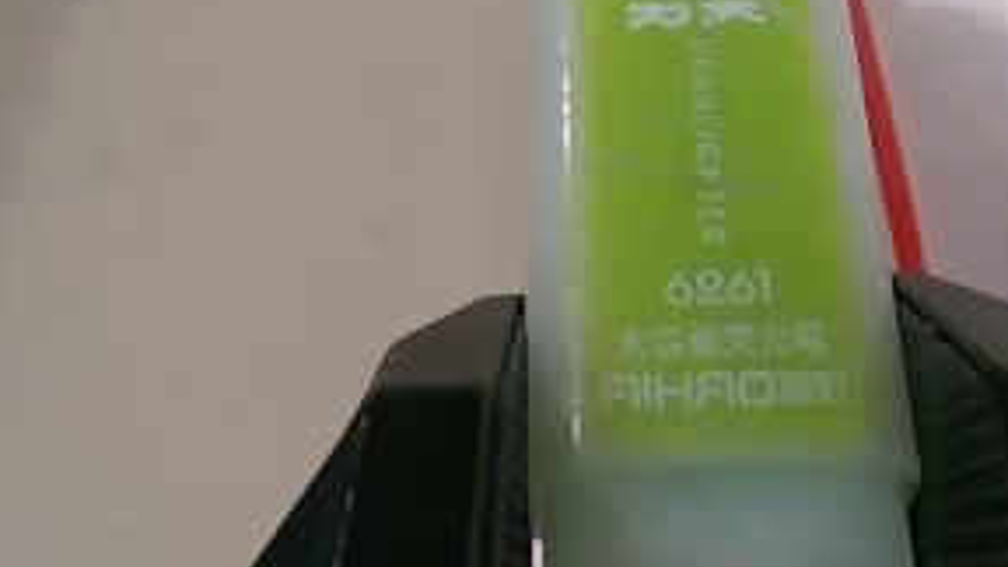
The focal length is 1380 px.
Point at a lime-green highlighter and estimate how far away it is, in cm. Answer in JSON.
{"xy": [719, 425], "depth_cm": 8.7}
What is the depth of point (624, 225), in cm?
9.4
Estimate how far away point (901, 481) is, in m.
0.09
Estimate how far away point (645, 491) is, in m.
0.09
